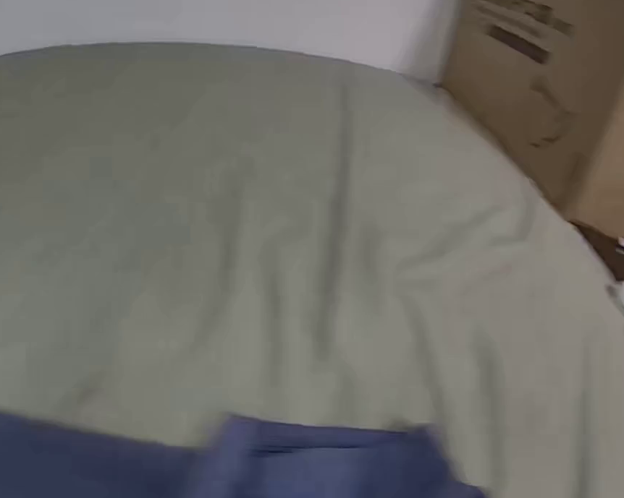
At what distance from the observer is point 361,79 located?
0.874 metres

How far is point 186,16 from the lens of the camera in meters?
0.895

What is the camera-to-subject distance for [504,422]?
0.918ft

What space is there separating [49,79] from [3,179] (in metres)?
0.369

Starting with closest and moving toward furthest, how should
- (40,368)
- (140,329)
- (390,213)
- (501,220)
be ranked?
(40,368), (140,329), (390,213), (501,220)

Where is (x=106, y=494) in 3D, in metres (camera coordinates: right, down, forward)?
(-0.097, 0.122, 0.160)

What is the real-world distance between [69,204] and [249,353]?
0.228 meters

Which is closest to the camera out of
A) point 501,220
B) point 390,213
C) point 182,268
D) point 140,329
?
point 140,329

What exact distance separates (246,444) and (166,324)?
10.3 cm

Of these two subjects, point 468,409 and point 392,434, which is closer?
point 392,434

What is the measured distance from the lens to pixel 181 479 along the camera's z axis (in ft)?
0.591

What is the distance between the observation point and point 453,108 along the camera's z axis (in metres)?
0.902

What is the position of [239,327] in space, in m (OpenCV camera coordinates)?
(-0.049, 0.054, 0.277)

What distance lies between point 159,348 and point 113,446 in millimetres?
75

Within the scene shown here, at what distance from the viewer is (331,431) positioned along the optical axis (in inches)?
9.15

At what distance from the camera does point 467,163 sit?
639mm

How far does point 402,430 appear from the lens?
0.820ft

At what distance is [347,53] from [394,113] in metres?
0.387

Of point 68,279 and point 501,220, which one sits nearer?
point 68,279

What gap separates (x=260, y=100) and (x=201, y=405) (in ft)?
1.684

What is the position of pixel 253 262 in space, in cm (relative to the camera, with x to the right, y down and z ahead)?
(-4.7, 1.0, 33.2)

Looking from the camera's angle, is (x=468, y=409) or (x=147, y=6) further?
(x=147, y=6)

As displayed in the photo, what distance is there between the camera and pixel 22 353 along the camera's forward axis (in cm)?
21.2
